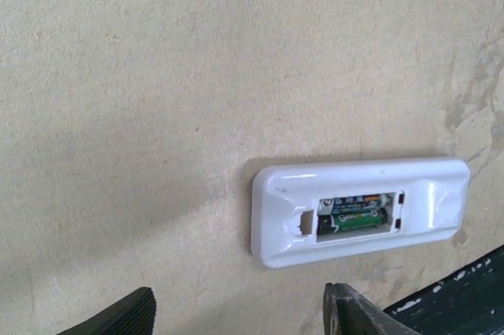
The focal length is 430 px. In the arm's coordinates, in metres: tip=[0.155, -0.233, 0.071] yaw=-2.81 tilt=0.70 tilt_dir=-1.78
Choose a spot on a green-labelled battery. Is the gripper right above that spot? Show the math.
Green-labelled battery: at (365, 220)
Going straight down, the gripper lands at: (195, 239)
Error right in the picture ≈ 0.084 m
Error up in the picture ≈ 0.006 m
Picture right, in the arm's axes = (cos(yaw), sin(yaw)) = (cos(-2.81), sin(-2.81)) = (-0.946, -0.326)
Picture up, in the arm's axes = (-sin(yaw), cos(yaw)) = (0.326, -0.946)
Move = error right × picture right + error up × picture up = 0.084 × (-0.946, -0.326) + 0.006 × (0.326, -0.946) = (-0.078, -0.033) m
Goal = tip + move = (0.155, -0.233) + (-0.078, -0.033) = (0.077, -0.266) m
Distance to move = √((-0.078)² + (-0.033)²) = 0.085 m
Lined up (within 0.02 m)? 0.085 ≥ 0.02, so no
